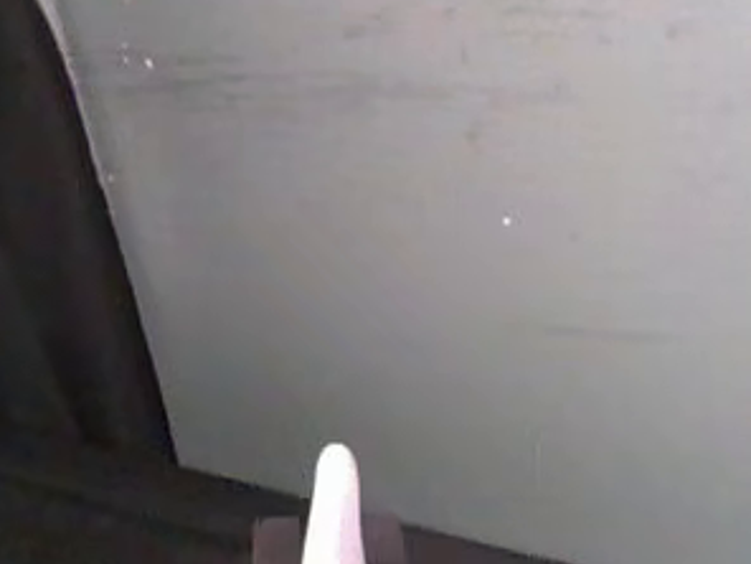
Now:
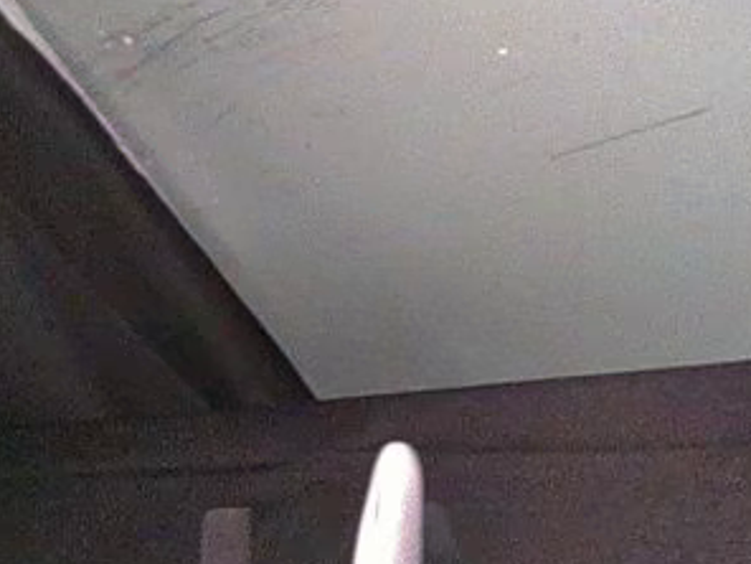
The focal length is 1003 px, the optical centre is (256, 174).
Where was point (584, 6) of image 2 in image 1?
[595, 213]
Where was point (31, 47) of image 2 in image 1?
[48, 29]
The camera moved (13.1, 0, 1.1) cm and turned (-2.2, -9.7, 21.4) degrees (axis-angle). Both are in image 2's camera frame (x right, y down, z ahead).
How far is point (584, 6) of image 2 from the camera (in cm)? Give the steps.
Same point in image 1: (595, 213)
Lens distortion: small
With the camera's turn undone = (595, 213) rotated by (2.2, 9.7, -21.4) degrees = (777, 8)
Shift in x = 777 - 584 = 193 px
Pixels from centre = 777 - 256 = 521 px
Depth = (focal length · move right - pixels from centre · move ahead) / shift = (1003 · 13.1 - 521 · 1.1) / 193 = (13139.3 - 573.1) / 193 = 12566.2 / 193 = 65.1 cm
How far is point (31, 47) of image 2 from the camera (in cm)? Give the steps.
Same point in image 1: (48, 29)
Lens distortion: small
With the camera's turn undone = (48, 29) rotated by (2.2, 9.7, -21.4) degrees = (172, 48)
Shift in x = 172 - 31 = 141 px
Pixels from centre = 172 - 256 = -84 px
Depth = (focal length · move right - pixels from centre · move ahead) / shift = (1003 · 13.1 - (-84) · 1.1) / 141 = (13139.3 - (-92.4)) / 141 = 13231.7 / 141 = 93.8 cm
